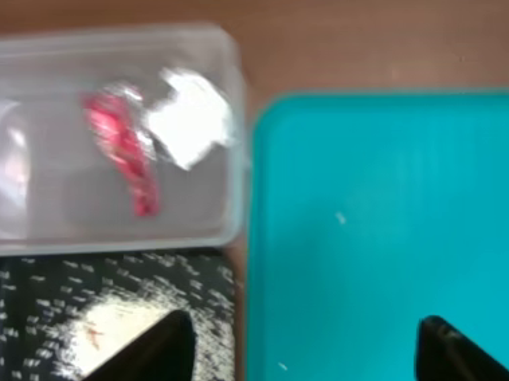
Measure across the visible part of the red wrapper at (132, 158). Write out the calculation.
True size ≈ 13.1 cm
Edges: (96, 92), (159, 206)
Size in the image = √((159 − 96)² + (206 − 92)²) = 130 px
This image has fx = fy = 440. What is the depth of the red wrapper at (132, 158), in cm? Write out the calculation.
Distance from the camera = focal length × true size / size in the image = 440 × 13.1 / 130 = 44.3 cm
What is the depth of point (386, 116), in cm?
45.6
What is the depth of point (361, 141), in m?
0.454
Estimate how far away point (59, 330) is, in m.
0.443
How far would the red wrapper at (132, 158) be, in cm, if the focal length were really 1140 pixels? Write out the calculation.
Distance from the camera = focal length × true size / size in the image = 1140 × 13.1 / 130 = 114.9 cm
